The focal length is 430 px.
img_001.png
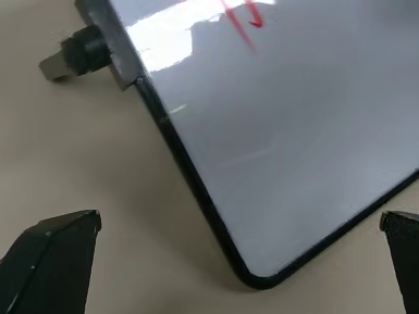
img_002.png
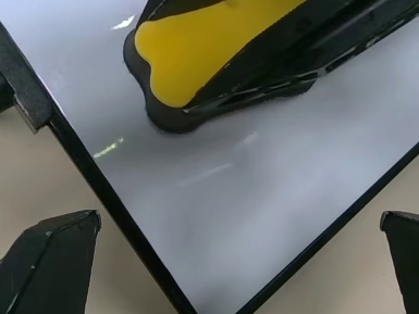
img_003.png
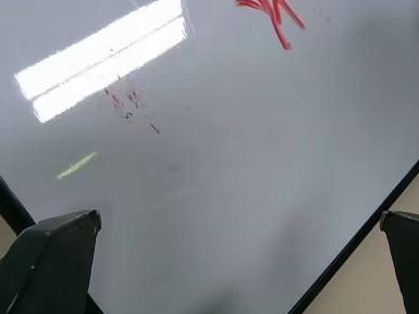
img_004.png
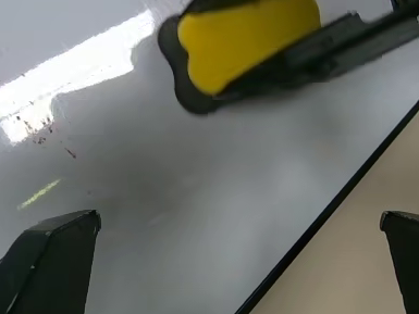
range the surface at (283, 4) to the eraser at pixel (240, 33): 0.020 m
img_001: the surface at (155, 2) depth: 0.139 m
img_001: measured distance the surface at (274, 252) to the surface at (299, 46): 0.076 m
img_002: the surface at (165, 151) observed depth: 0.132 m
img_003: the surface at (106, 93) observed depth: 0.129 m
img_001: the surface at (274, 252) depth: 0.146 m
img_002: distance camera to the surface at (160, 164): 0.131 m
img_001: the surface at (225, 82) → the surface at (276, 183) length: 0.039 m
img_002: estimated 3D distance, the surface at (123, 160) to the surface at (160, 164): 0.011 m
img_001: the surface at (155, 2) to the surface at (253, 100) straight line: 0.046 m
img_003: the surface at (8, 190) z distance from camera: 0.111 m
